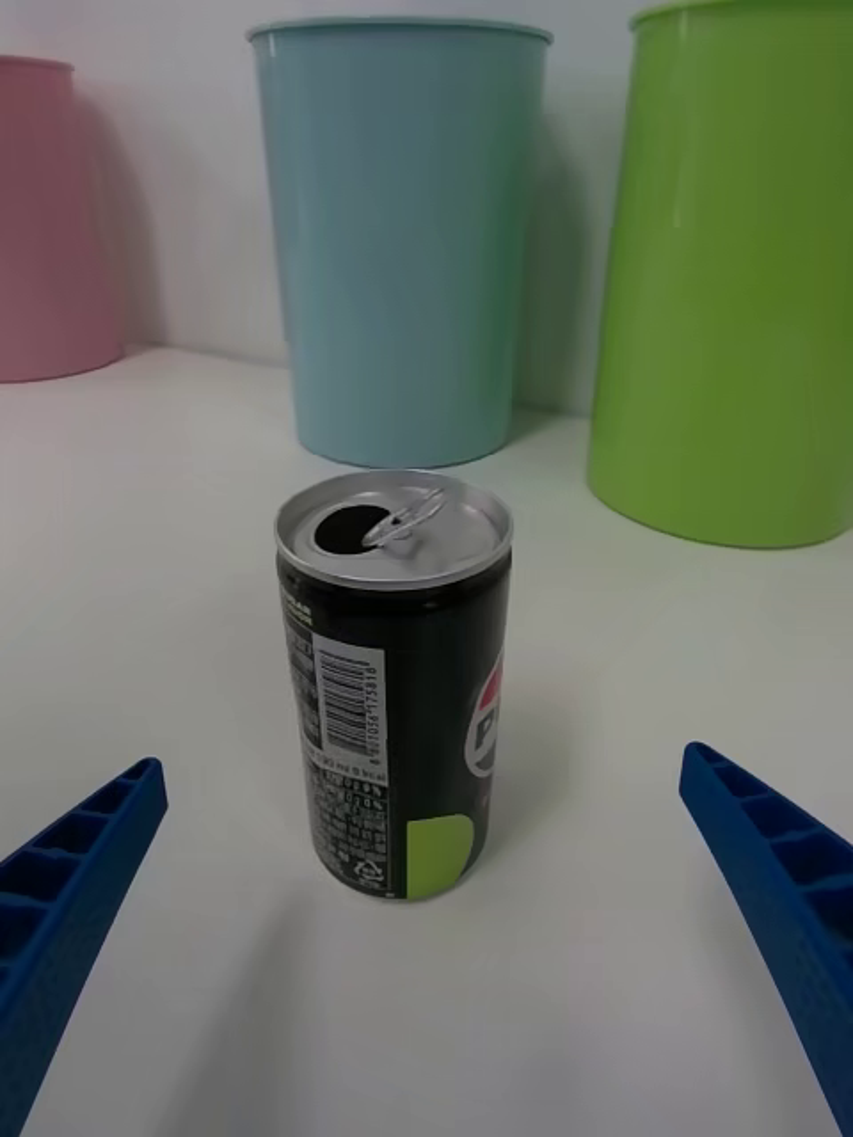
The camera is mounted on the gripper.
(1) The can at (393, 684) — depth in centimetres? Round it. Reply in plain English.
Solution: The depth of the can at (393, 684) is 14 cm.
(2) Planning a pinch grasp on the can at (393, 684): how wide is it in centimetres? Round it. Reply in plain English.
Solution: The real-world width of the can at (393, 684) is close to 5 cm.
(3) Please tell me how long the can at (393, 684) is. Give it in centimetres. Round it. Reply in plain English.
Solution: At its longest, the can at (393, 684) measures roughly 11 cm.
